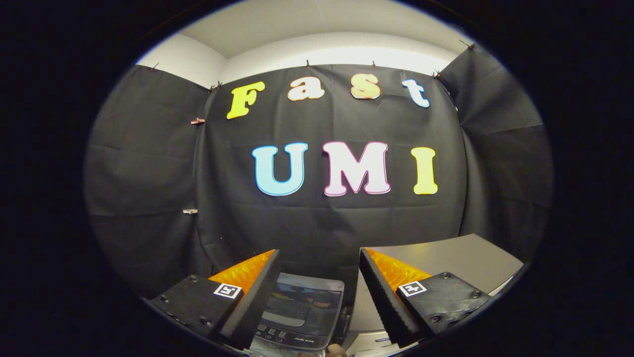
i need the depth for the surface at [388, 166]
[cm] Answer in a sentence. From the lens, the surface at [388, 166] is about 78.3 centimetres away.
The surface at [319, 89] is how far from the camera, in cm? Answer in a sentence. The surface at [319, 89] lies at roughly 83.7 centimetres from the camera.
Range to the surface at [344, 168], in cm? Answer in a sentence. The range from the camera to the surface at [344, 168] is 80.1 centimetres.
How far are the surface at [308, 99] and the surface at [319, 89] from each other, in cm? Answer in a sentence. The actual distance between the surface at [308, 99] and the surface at [319, 89] is close to 12.1 centimetres.
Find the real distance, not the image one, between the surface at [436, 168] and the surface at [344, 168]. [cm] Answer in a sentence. The real-world distance between the surface at [436, 168] and the surface at [344, 168] is approximately 53.8 centimetres.
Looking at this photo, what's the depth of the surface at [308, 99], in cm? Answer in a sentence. Along the camera's viewing axis, the surface at [308, 99] is 83.8 centimetres out.
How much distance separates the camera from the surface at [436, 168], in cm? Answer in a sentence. From the viewpoint of this photo, the surface at [436, 168] is 74.4 centimetres away.
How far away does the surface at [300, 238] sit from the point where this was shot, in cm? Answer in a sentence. Relative to the camera, the surface at [300, 238] sits at a depth of 80.4 centimetres.
